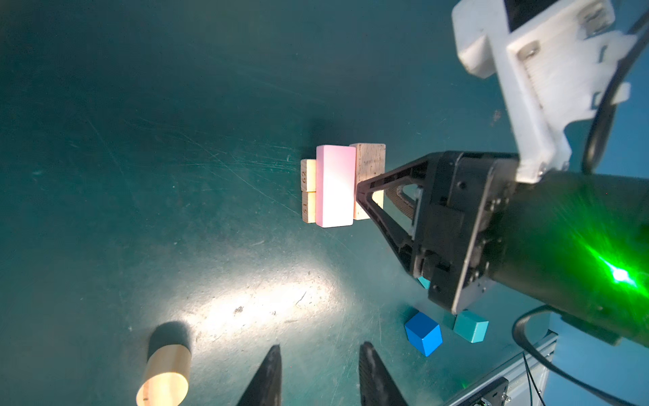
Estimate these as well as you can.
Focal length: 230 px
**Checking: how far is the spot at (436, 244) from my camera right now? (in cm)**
~10.8 cm

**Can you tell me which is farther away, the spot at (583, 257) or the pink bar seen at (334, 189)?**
the pink bar seen at (334, 189)

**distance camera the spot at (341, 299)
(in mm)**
~244 mm

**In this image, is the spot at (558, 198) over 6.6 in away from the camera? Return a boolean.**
false

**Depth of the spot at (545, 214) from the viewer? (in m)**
~0.093 m

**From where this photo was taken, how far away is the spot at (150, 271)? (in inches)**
~6.5 in

